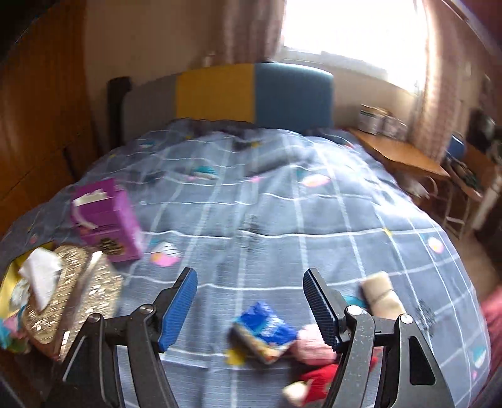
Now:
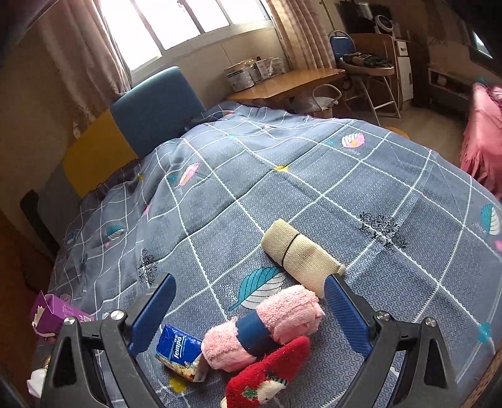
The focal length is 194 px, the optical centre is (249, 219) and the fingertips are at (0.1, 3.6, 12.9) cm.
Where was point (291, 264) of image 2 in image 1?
[380, 306]
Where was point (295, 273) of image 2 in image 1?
[378, 314]
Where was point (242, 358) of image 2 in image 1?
[332, 357]
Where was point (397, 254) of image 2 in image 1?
[427, 338]
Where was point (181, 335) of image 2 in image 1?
[276, 317]
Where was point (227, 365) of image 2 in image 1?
[316, 359]
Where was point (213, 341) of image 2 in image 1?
[315, 335]
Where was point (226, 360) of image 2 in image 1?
[320, 354]
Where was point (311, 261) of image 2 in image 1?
[393, 312]
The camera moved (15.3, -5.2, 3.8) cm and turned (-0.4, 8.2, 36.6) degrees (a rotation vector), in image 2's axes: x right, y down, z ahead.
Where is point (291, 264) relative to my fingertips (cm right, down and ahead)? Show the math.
Match in image 1: (380, 306)
Lens distortion: too large to triangulate
Depth by eye ≈ 20.5 cm
Right of the camera ≈ 4.6 cm
Down from the camera ≈ 5.0 cm
Offset = (right, down, depth) − fingertips = (4.6, 5.0, 20.5) − (0.1, 3.6, 12.9) = (4.5, 1.4, 7.6) cm
Between the fingers? no
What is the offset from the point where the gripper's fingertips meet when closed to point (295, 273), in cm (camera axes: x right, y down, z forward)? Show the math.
Match in image 1: (378, 314)
Lens distortion: too large to triangulate
Depth by eye ≈ 20.1 cm
Right of the camera ≈ 5.0 cm
Down from the camera ≈ 5.9 cm
Offset = (right, down, depth) − fingertips = (5.0, 5.9, 20.1) − (0.1, 3.6, 12.9) = (4.9, 2.3, 7.2) cm
Between the fingers? no
